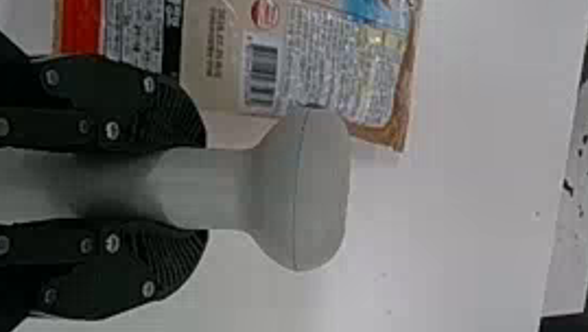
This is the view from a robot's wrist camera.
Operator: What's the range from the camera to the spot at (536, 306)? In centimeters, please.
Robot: 45.7 cm.
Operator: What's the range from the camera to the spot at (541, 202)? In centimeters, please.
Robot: 44.1 cm.
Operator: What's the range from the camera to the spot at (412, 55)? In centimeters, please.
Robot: 31.2 cm.
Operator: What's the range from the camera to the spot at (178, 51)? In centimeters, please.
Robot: 23.7 cm.
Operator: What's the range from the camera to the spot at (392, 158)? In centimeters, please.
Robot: 36.0 cm.
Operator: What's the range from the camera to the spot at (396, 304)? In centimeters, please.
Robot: 37.8 cm.
